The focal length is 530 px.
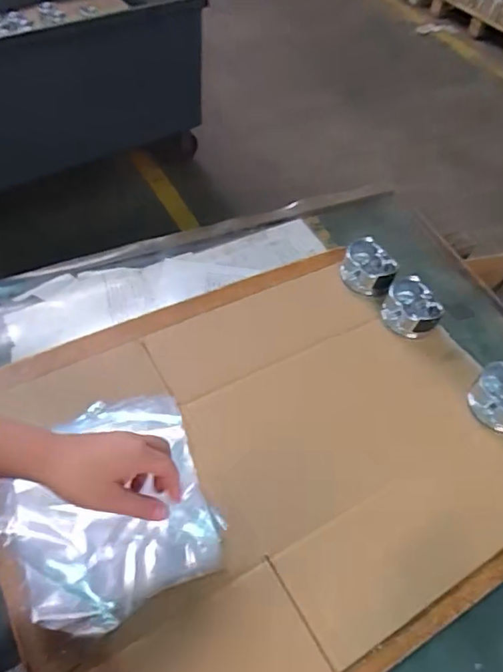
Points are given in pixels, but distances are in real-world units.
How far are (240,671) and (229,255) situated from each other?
0.570 m

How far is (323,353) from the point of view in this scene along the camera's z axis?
74.4 centimetres

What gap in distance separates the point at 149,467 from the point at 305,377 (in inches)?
11.98

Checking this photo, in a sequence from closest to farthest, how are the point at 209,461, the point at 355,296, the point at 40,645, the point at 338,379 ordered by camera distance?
1. the point at 40,645
2. the point at 209,461
3. the point at 338,379
4. the point at 355,296

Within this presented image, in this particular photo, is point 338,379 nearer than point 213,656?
No

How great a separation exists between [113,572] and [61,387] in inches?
9.52

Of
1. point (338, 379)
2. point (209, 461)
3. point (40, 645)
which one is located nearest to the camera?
point (40, 645)

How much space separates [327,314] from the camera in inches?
30.84

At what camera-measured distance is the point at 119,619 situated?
50.4 centimetres

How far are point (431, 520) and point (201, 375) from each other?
332 mm

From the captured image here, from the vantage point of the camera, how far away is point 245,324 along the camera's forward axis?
0.764 meters

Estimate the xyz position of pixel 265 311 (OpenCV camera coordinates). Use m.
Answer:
(0.020, -0.036, 0.780)

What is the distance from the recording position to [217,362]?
28.16 inches

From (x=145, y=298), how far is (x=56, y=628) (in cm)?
43.7

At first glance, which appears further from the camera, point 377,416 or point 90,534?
point 377,416

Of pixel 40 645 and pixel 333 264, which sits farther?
pixel 333 264

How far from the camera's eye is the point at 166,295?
78.5 cm

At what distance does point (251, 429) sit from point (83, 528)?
0.738ft

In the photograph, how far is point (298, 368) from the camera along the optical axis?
72.6 centimetres

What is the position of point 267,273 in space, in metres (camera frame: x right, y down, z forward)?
(0.025, -0.098, 0.828)

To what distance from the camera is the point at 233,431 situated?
26.02 inches

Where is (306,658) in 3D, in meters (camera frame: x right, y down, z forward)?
(0.052, 0.304, 0.495)

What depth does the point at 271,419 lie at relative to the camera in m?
0.675
